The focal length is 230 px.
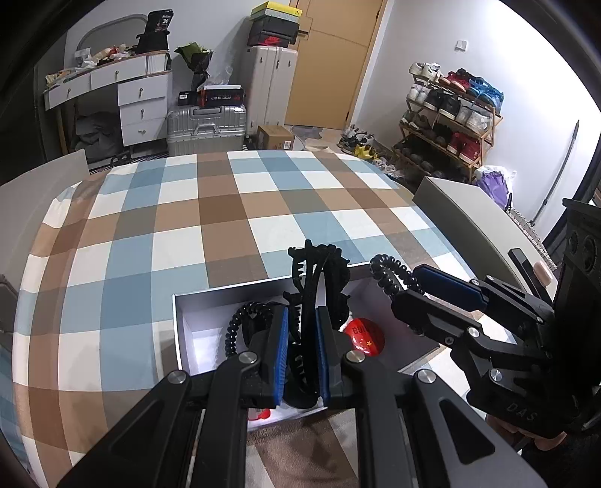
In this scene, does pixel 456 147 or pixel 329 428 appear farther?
pixel 456 147

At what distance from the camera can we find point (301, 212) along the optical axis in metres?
0.332

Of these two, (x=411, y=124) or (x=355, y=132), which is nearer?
(x=411, y=124)

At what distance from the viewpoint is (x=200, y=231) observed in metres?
0.268

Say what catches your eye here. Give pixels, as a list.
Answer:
- wooden door (330, 57)
- cluttered drawer desk (123, 94)

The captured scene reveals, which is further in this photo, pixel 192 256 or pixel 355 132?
pixel 355 132

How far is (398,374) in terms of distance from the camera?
7.1cm

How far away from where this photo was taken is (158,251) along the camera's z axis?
0.234 meters

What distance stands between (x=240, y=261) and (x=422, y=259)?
0.260m

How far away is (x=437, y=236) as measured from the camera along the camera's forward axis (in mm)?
374

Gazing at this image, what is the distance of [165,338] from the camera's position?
173 mm

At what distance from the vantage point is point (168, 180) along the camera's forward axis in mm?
329

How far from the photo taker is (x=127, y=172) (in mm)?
329

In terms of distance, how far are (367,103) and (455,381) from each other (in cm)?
248.8

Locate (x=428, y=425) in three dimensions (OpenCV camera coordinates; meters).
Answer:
(0.036, 0.048, 0.045)

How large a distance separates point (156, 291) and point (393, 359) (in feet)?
0.797

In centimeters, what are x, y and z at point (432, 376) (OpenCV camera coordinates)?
(4.5, 4.1, 6.2)

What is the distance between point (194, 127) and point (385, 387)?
1.398 meters
